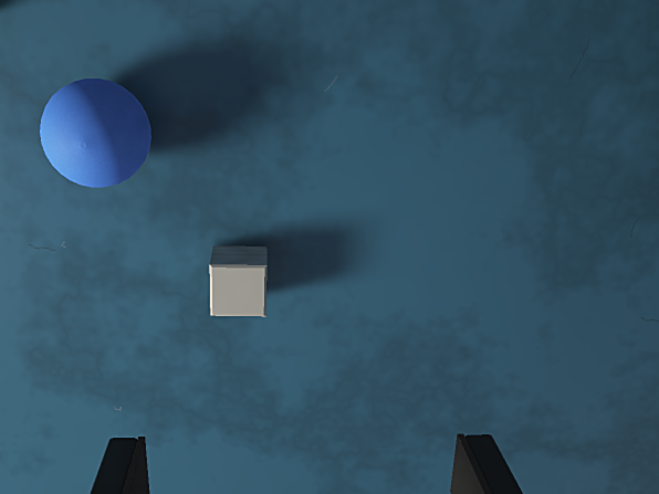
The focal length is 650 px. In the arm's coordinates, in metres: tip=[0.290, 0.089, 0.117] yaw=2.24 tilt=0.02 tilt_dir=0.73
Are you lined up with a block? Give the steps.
Block: at (238, 281)
Where the gripper would land: (286, 283)
Offset right in the picture ≈ -0.019 m
Offset up in the picture ≈ 0.011 m
Picture right, in the arm's axes = (cos(yaw), sin(yaw)) = (cos(2.24), sin(2.24)) = (-0.620, 0.784)
Picture up, in the arm's axes = (-sin(yaw), cos(yaw)) = (-0.784, -0.620)
Move = offset right * picture right + offset up * picture up = -0.019 * (-0.620, 0.784) + 0.011 * (-0.784, -0.620) = (0.003, -0.022) m
Target = tip + move = (0.290, 0.089) + (0.003, -0.022) = (0.293, 0.067) m
Distance to move = sqrt(0.003^2 + (-0.022)^2) = 0.022 m
Lined up (within 0.02 m)? 0.022 >= 0.02, so no
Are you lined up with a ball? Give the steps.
Ball: at (95, 133)
Where the gripper would land: (286, 283)
Offset right in the picture ≈ -0.067 m
Offset up in the picture ≈ 0.075 m
Picture right, in the arm's axes = (cos(yaw), sin(yaw)) = (cos(2.24), sin(2.24)) = (-0.620, 0.784)
Picture up, in the arm's axes = (-sin(yaw), cos(yaw)) = (-0.784, -0.620)
Move = offset right * picture right + offset up * picture up = -0.067 * (-0.620, 0.784) + 0.075 * (-0.784, -0.620) = (-0.017, -0.099) m
Target = tip + move = (0.290, 0.089) + (-0.017, -0.099) = (0.273, -0.010) m
Distance to move = sqrt((-0.017)^2 + (-0.099)^2) = 0.100 m
Lined up (within 0.02 m)? 0.100 >= 0.02, so no
